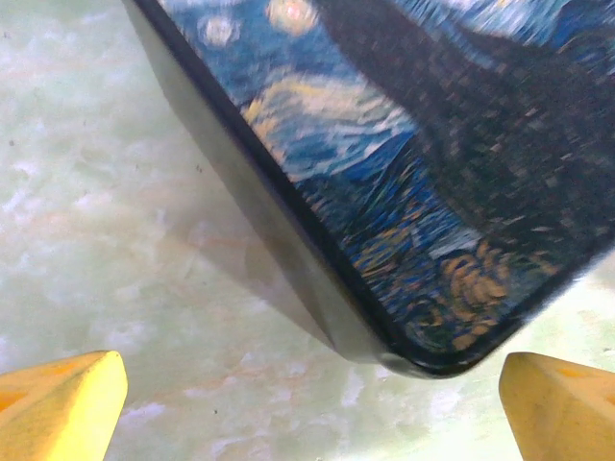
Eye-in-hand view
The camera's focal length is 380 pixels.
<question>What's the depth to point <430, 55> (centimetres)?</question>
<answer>10.4</answer>
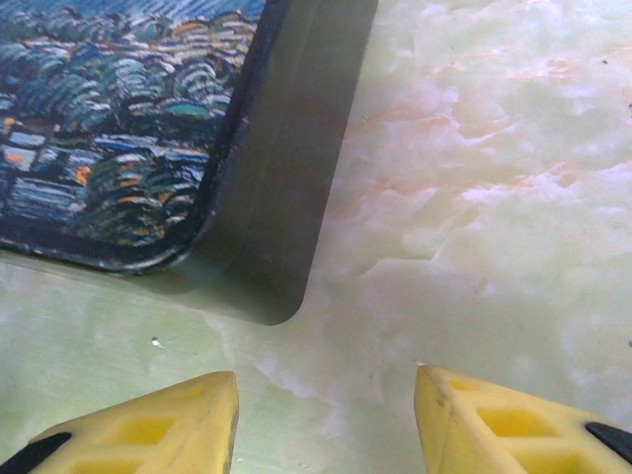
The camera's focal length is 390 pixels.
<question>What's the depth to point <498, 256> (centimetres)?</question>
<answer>13.7</answer>
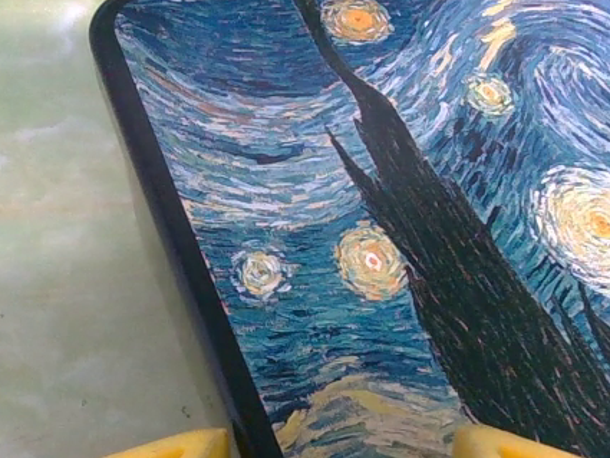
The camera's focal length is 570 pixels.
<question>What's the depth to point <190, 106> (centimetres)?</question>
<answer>11.4</answer>
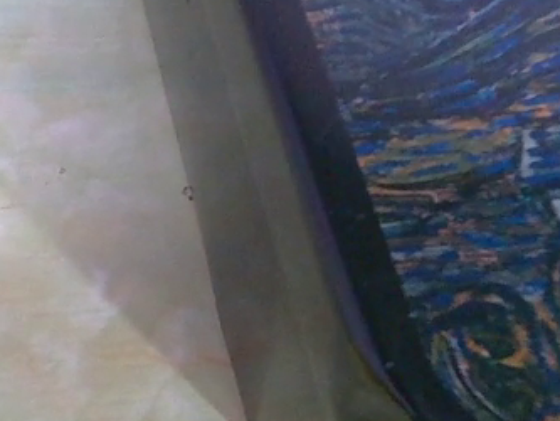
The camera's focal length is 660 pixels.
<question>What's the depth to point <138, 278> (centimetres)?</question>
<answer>14.0</answer>
